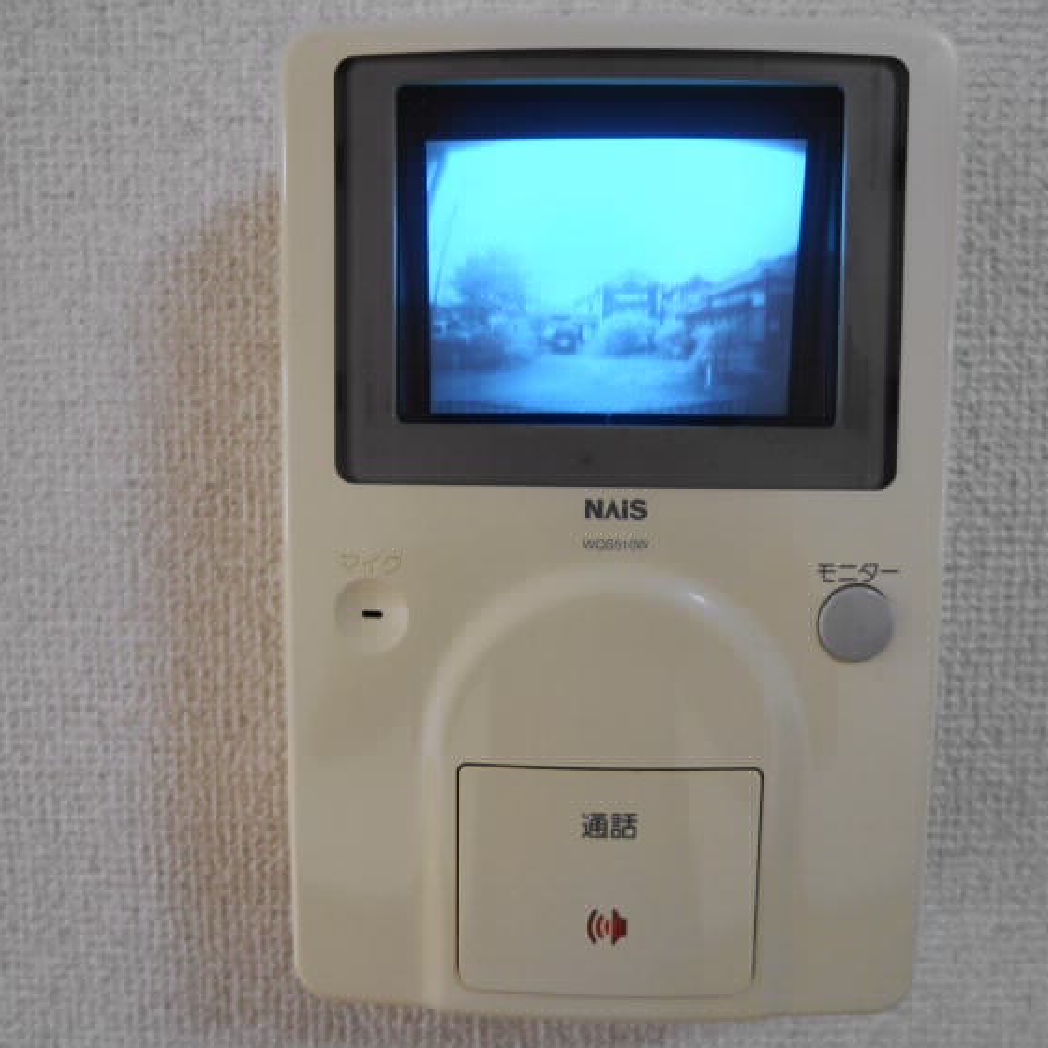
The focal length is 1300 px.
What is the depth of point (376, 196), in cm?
25.3
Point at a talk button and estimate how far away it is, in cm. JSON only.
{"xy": [608, 879], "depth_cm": 25.8}
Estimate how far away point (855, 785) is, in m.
0.26
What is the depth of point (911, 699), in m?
0.26
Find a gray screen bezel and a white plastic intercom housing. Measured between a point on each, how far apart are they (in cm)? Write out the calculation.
Gray screen bezel: at (615, 445), depth ≈ 25.6 cm
White plastic intercom housing: at (601, 537), depth ≈ 25.6 cm
Gap in the image plane ≈ 1.9 cm
Depth gap = 25.6 − 25.6 = 0.0 cm
Total distance = √(gap in the image plane² + depth gap²) = √(1.9² + 0.0²) = 1.9 cm
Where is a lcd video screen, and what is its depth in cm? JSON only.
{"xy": [612, 277], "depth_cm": 25.6}
